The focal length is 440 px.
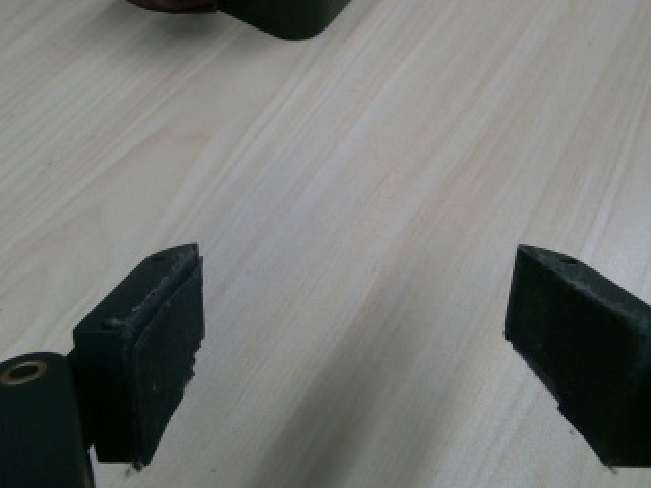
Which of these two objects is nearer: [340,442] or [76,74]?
[340,442]

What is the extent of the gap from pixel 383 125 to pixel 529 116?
6.5 cm

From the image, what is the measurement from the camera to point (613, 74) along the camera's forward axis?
0.205m

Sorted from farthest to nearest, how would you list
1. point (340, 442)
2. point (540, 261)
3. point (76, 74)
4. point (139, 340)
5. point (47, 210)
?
point (76, 74) → point (47, 210) → point (340, 442) → point (540, 261) → point (139, 340)

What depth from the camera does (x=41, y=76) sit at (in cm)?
20.2

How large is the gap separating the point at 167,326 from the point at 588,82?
214 millimetres

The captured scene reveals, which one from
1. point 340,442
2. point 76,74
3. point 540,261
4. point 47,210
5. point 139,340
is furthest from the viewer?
point 76,74

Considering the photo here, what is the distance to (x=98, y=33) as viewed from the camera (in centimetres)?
21.3

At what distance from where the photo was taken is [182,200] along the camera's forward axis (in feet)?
0.578

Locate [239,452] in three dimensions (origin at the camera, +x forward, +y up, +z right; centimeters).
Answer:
(14.0, -6.6, -2.8)

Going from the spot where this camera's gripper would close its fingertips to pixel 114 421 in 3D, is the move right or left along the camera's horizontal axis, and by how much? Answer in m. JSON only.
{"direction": "left", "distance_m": 0.041}

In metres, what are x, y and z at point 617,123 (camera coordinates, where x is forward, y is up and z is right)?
(0.194, 0.053, 0.128)

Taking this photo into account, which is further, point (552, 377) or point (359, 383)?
point (359, 383)

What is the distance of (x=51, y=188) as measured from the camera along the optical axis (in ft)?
0.583

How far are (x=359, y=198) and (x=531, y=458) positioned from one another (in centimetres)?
10.7

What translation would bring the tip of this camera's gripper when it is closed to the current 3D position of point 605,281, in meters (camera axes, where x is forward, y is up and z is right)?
(-0.033, 0.001, 0.043)

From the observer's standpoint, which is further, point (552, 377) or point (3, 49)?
point (3, 49)

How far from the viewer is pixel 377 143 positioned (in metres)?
0.188

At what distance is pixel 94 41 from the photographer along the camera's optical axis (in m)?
0.211

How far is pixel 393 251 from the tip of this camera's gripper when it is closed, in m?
0.058

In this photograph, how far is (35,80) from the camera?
0.201m

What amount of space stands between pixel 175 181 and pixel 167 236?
0.081 ft

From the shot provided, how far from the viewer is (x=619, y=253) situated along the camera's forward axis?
0.554 feet

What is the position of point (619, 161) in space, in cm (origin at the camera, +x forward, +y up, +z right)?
(18.6, 3.4, 12.3)

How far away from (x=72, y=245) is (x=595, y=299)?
171mm

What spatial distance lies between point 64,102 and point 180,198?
7.7cm

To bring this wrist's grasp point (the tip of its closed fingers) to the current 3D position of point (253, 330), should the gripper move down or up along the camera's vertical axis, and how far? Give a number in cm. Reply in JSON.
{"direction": "down", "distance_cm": 2.3}
